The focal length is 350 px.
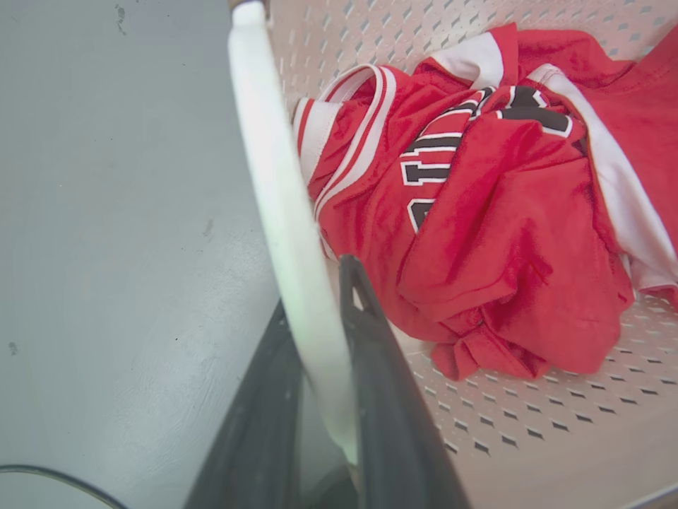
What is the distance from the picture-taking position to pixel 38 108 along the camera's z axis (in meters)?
0.252

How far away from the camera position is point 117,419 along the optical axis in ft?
0.871

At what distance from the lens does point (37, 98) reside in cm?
25.3

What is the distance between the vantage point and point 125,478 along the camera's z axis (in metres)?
0.267

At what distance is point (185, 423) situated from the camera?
268 mm

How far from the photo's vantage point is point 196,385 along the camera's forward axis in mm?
265

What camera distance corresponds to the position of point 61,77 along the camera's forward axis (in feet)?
0.834

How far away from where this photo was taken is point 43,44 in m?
0.253
